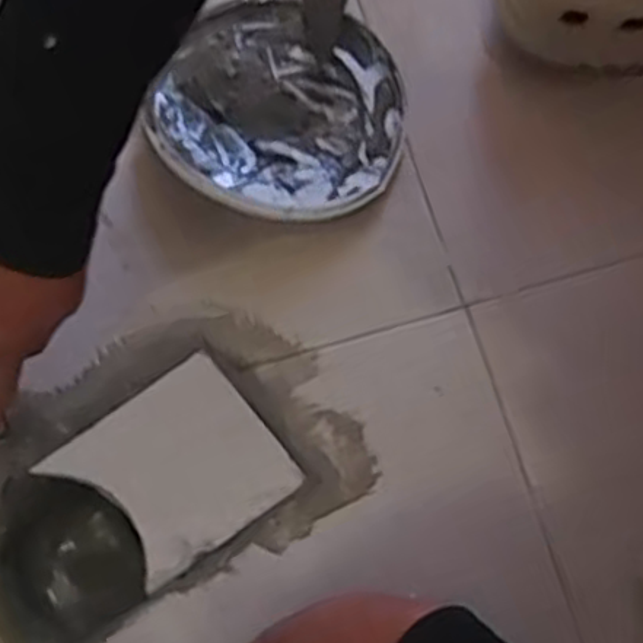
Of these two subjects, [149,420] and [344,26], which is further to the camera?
[344,26]

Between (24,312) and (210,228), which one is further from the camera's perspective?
(210,228)

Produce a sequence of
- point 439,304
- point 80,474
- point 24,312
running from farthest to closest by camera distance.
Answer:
point 439,304 → point 80,474 → point 24,312

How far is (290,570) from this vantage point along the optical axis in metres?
0.505

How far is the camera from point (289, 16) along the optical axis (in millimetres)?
633

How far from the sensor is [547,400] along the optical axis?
23.59 inches

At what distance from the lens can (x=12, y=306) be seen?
426mm

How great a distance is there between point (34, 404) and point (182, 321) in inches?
4.22

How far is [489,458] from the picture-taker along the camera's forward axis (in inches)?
21.37

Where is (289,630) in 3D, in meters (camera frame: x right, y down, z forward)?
(-0.016, 0.160, 0.433)

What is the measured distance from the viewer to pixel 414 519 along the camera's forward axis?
523mm

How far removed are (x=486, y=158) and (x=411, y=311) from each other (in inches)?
5.10

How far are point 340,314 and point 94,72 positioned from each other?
0.776 ft

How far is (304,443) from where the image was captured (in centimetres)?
53.3

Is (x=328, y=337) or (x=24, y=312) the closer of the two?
(x=24, y=312)

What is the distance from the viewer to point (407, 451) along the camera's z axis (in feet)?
1.755

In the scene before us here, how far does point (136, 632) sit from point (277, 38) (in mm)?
405

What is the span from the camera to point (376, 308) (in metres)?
0.571

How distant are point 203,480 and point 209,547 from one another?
0.042 meters

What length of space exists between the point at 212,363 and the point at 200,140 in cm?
14.3

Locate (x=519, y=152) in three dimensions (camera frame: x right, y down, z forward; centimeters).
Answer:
(13.1, -10.8, 63.1)

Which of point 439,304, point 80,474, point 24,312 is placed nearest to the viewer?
point 24,312

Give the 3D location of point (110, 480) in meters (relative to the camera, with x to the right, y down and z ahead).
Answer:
(-0.130, 0.097, 0.518)
